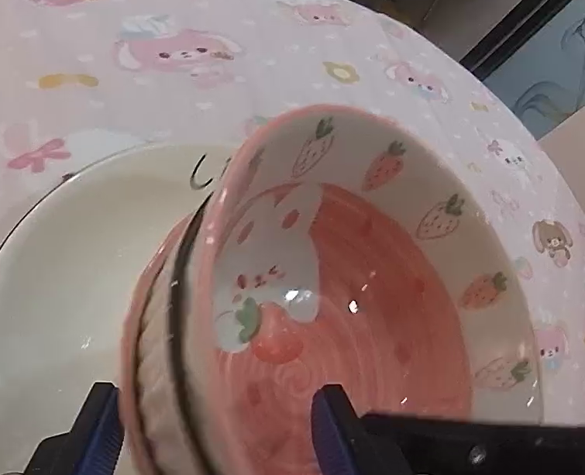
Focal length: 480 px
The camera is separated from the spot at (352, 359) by 15 centimetres.
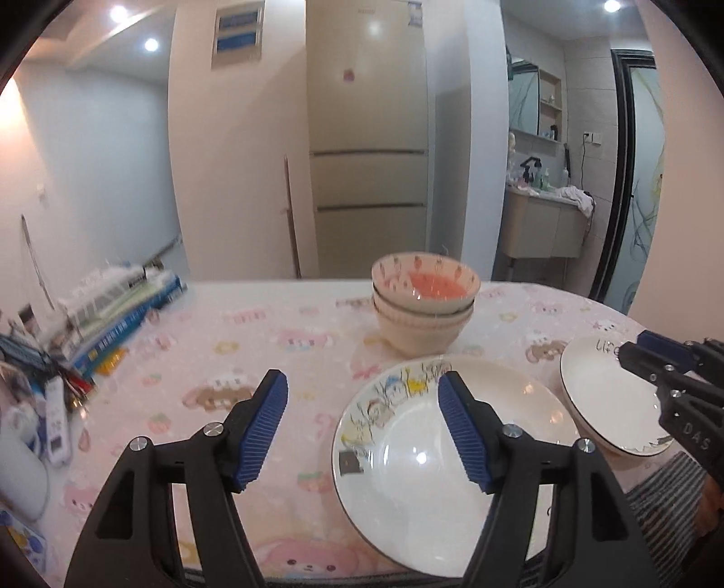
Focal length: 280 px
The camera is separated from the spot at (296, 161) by 126 centimetres.
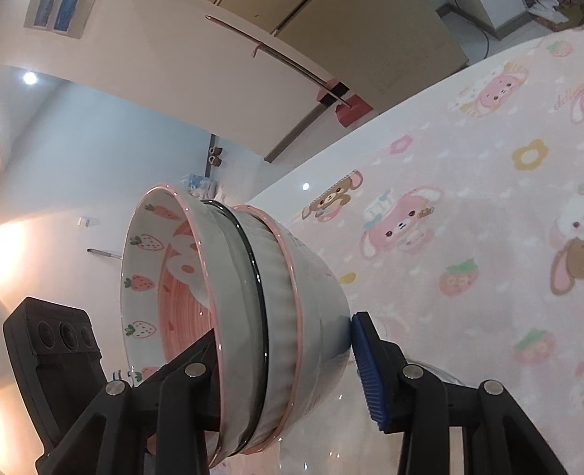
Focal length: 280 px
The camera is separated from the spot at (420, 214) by 23 centimetres.
